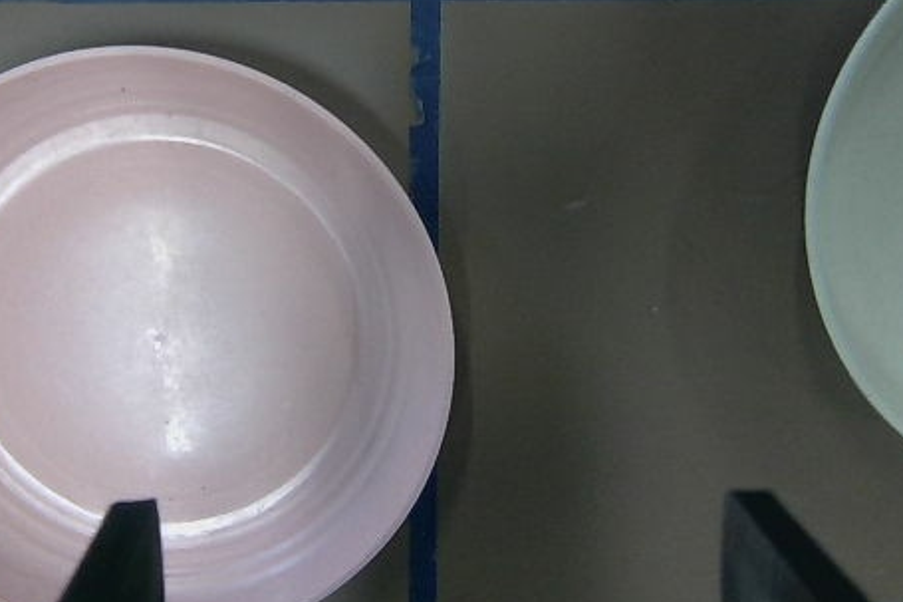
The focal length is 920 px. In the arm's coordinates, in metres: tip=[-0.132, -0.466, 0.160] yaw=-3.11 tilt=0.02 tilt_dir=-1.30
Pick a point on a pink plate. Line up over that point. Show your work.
Pink plate: at (131, 277)
Going straight down, the gripper lands at: (407, 315)
Error right in the image ≈ -0.096 m
Error up in the image ≈ 0.014 m
Image right, in the arm's axes = (cos(yaw), sin(yaw)) = (cos(-3.11), sin(-3.11)) = (-1.000, -0.032)
Image up, in the arm's axes = (-sin(yaw), cos(yaw)) = (0.032, -1.000)
Move = error right * image right + error up * image up = -0.096 * (-1.000, -0.032) + 0.014 * (0.032, -1.000) = (0.096, -0.011) m
New position = tip + move = (-0.132, -0.466) + (0.096, -0.011) = (-0.036, -0.477) m
Length of the move = sqrt(0.096^2 + (-0.011)^2) = 0.097 m
Already lined up (within 0.02 m)? 0.097 >= 0.02, so no
